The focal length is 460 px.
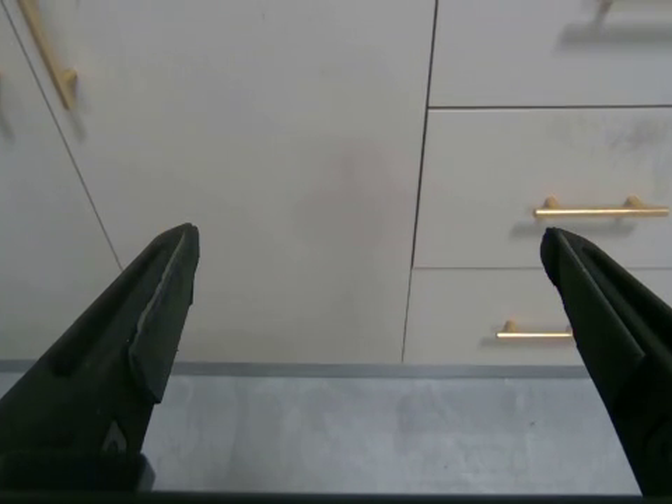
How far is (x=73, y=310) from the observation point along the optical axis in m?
0.670

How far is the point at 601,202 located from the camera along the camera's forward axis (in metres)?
0.501

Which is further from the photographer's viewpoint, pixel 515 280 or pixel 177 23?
pixel 515 280

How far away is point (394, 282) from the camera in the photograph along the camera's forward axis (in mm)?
588

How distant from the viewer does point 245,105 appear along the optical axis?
447 millimetres

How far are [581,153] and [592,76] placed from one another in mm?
79

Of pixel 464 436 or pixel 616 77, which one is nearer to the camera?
pixel 616 77

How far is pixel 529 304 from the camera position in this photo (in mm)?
606

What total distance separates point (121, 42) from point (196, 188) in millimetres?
160

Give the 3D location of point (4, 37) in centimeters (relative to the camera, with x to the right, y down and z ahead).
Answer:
(-30.3, -19.7, 42.1)

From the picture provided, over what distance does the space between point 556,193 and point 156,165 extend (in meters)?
0.437

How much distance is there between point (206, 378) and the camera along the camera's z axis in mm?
824

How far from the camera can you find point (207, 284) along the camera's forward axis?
2.014ft

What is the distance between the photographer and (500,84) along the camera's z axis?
42.0cm

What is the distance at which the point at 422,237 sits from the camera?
538 millimetres

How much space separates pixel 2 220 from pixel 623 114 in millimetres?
704

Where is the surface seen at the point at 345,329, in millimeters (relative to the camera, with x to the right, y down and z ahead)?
(14, 111, 655)

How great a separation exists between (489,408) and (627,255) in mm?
333

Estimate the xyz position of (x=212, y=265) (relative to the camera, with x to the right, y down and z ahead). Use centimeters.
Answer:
(-15.8, 1.7, 59.0)

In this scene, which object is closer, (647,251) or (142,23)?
(142,23)

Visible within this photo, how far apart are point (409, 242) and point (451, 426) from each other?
0.352 meters
